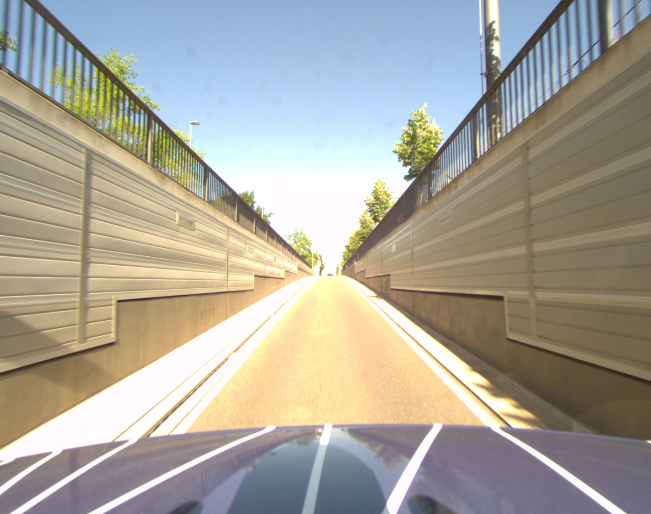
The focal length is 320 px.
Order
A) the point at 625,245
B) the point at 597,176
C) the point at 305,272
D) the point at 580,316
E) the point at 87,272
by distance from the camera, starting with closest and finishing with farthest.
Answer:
the point at 625,245
the point at 597,176
the point at 580,316
the point at 87,272
the point at 305,272

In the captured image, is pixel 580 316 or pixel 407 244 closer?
pixel 580 316

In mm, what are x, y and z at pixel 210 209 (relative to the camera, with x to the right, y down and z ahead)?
(-2846, -1177, 8088)

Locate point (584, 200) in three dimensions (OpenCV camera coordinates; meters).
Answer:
(2.14, -0.46, 2.65)

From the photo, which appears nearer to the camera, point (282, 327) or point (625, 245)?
point (625, 245)

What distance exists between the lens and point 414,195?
354 inches

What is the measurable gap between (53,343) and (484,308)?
16.4 ft

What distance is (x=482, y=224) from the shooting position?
4.41 m

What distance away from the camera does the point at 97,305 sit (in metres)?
3.82

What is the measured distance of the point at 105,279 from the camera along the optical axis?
3965 mm

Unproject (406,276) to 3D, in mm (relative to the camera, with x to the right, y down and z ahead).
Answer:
(2282, 550, 9077)

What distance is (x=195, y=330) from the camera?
650cm

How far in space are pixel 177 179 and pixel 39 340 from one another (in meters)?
4.05

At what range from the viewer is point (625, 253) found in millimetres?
2296

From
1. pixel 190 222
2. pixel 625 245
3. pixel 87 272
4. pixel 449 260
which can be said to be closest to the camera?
pixel 625 245

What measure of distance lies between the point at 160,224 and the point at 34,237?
7.38 feet

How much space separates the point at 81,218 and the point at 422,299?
261 inches

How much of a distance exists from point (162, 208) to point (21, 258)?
2.54m

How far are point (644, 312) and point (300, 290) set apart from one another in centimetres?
1699

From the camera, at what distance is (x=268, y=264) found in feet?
46.8

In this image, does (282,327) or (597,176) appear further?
(282,327)

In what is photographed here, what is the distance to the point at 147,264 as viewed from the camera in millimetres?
4857

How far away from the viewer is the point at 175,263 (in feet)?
18.8
